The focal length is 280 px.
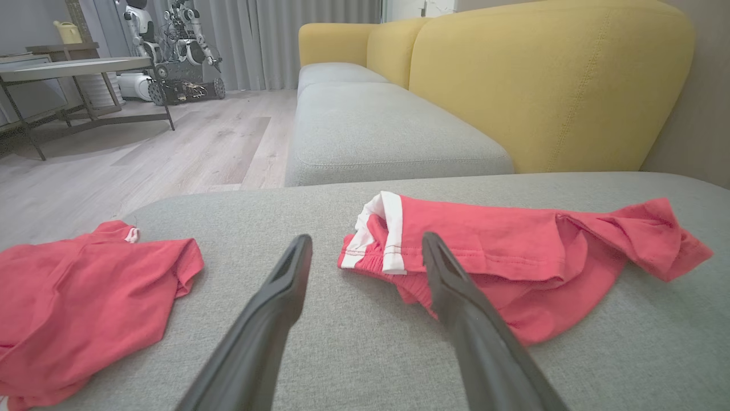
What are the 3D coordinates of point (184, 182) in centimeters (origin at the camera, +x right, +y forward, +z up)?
(-81.5, 123.9, 15.8)

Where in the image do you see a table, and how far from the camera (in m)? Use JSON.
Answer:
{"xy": [80, 72], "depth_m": 1.394}

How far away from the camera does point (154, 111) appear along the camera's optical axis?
2.408 m

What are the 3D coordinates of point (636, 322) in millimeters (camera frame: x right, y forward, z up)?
(223, 218, -86)

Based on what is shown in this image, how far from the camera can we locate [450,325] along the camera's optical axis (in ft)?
0.262

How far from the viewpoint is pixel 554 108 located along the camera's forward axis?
0.616m

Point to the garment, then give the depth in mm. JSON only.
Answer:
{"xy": [512, 250], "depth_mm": 217}

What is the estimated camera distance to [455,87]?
1.020 m

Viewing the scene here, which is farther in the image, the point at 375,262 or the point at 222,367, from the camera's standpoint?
the point at 375,262

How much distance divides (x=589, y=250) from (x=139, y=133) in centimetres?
245.0

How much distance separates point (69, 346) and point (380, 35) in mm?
2332

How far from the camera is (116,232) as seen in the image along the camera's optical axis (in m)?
0.281

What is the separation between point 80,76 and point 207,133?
1.430m

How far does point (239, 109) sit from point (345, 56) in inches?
42.79

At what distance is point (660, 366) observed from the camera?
0.191 metres

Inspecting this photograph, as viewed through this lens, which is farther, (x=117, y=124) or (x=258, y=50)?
(x=258, y=50)

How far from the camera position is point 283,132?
192.3cm

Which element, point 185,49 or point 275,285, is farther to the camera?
point 185,49

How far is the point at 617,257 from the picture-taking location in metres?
0.271
